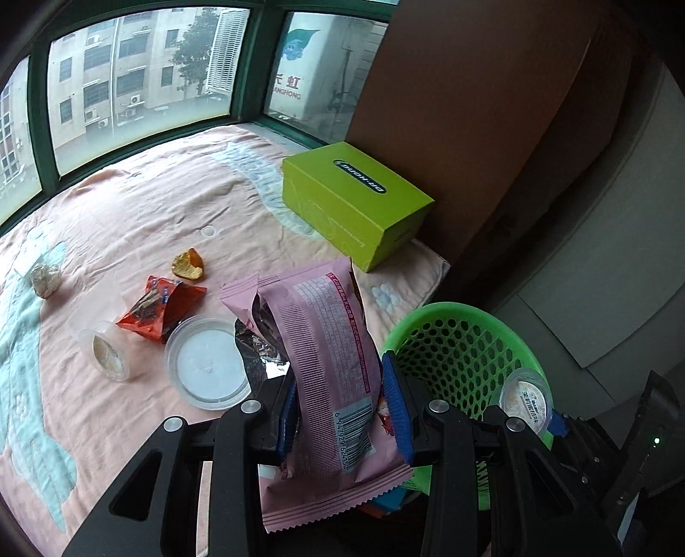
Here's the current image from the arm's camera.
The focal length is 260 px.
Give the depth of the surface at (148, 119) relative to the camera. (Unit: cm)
approx. 43.9 cm

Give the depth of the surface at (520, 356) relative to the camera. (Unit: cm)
approx. 32.1 cm

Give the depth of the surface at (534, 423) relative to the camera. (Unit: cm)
approx. 15.9 cm

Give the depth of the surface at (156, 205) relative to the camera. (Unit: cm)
approx. 35.7 cm

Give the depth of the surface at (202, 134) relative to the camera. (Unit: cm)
approx. 54.9 cm

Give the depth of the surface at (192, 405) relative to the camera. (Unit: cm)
approx. 21.2 cm

